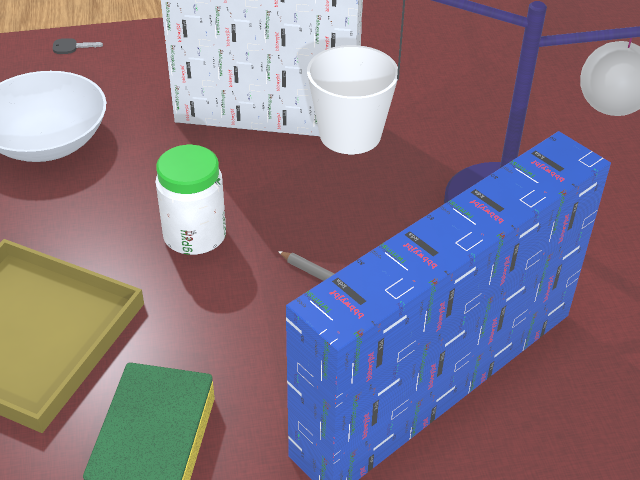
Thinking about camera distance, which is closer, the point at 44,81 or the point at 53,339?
the point at 53,339

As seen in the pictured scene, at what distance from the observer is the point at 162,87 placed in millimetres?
1169

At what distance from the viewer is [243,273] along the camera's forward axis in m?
0.958

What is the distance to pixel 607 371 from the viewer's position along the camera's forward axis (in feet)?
2.882

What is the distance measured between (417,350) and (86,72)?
2.080 ft

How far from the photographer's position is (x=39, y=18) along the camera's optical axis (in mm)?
2513

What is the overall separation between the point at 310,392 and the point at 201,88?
47.1cm

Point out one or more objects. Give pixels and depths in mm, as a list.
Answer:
- cup (351,79): 984 mm
- bowl (48,114): 1120 mm

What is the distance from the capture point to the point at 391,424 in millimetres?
782

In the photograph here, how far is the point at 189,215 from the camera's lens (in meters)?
0.930

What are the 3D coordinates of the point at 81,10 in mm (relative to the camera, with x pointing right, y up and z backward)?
(-605, 582, -2542)

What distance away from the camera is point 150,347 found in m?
0.892

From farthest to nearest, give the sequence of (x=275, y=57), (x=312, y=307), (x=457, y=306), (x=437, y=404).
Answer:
(x=275, y=57)
(x=437, y=404)
(x=457, y=306)
(x=312, y=307)

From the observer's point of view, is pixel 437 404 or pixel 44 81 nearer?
pixel 437 404

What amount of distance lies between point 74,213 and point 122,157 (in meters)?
0.096

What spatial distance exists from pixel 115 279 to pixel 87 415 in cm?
15.6

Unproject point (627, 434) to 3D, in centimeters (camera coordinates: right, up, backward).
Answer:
(25.5, -16.1, -83.2)

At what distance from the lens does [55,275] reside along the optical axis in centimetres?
94.9
